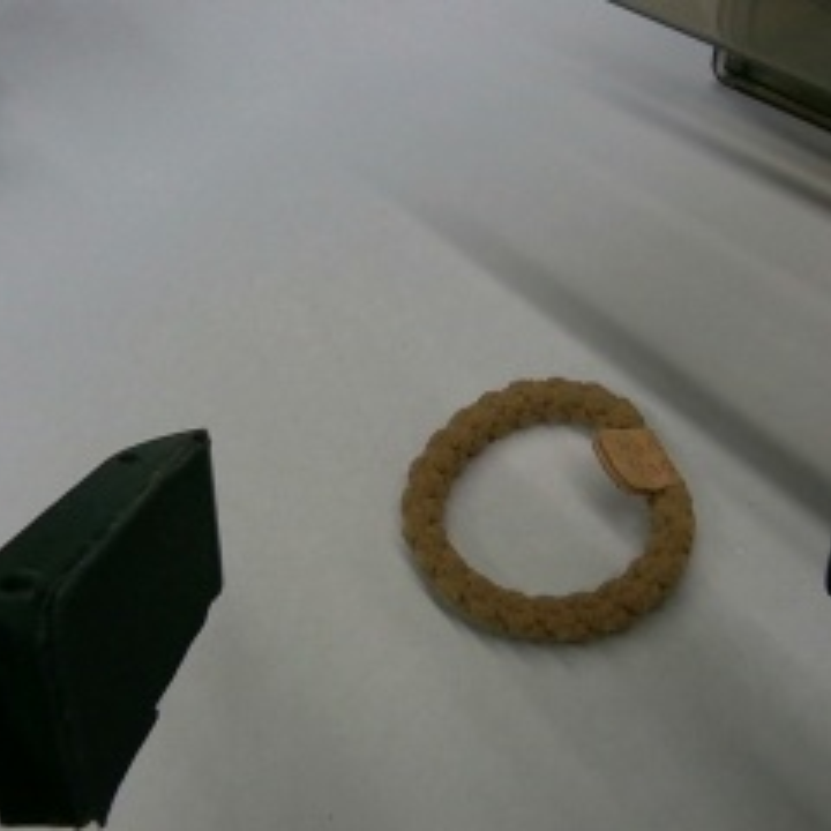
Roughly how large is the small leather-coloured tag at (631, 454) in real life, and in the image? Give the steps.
True size ≈ 1.4 cm
Edge pixels: (616, 429), (652, 489)
Size in the image = √((652 - 616)² + (489 - 429)²) = 70 px
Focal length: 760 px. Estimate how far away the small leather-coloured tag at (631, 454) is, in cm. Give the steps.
Depth = focal length · true size / size in the image = 760 · 1.4 / 70 = 15.2 cm
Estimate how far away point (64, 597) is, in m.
0.06
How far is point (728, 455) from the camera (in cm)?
15.2
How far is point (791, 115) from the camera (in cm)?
20.5
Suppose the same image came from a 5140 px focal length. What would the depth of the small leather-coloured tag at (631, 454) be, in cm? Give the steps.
Depth = focal length · true size / size in the image = 5140 · 1.4 / 70 = 102.8 cm
